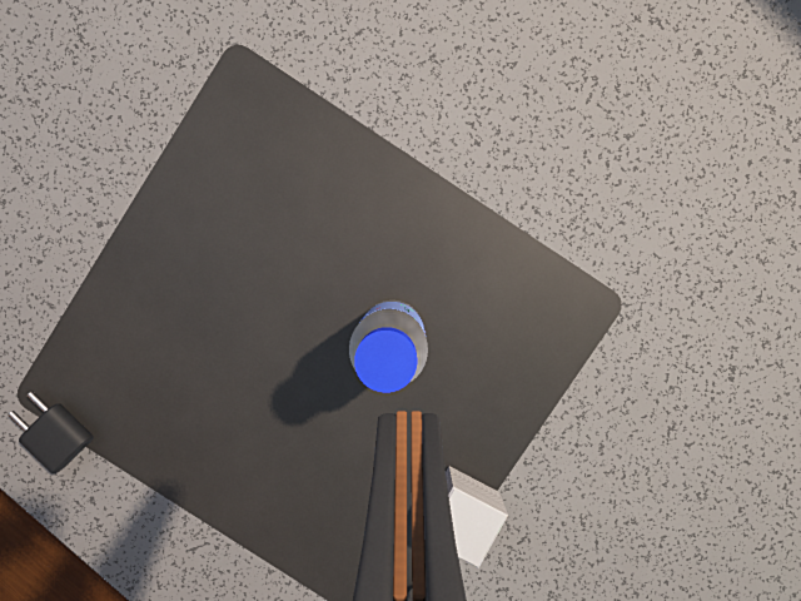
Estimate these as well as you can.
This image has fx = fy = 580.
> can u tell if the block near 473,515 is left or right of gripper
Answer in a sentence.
I'd say right.
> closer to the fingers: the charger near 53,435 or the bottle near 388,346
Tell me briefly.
Looks like the bottle.
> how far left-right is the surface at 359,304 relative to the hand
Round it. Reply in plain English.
0.03 metres to the left to line up with the surface at 359,304.
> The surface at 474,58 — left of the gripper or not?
No.
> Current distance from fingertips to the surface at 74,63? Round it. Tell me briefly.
0.38 metres away.
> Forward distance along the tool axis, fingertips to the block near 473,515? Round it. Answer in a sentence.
The block near 473,515 is 0.12 metres ahead.
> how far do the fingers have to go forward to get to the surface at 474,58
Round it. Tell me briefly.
Approximately 0.31 metres.
